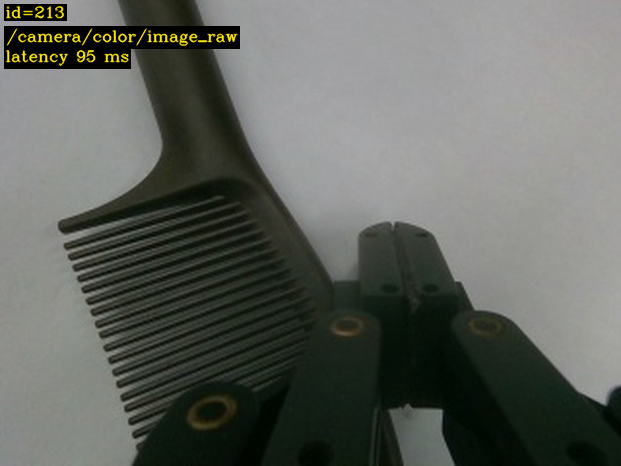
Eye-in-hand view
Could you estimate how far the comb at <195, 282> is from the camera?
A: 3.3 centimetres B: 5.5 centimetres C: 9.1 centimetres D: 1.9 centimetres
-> C
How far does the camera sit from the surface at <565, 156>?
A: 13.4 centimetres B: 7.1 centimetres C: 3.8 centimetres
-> A
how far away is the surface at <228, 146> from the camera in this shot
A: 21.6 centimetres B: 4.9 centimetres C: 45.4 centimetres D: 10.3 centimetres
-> D
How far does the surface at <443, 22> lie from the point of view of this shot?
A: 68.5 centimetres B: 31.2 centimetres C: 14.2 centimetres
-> C
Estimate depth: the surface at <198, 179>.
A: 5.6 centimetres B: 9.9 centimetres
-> B
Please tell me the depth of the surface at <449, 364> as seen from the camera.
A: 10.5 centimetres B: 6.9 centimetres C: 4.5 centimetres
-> B
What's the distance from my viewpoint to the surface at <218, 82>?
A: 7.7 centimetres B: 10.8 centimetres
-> B
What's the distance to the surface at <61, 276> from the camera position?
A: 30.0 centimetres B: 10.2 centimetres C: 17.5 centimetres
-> B
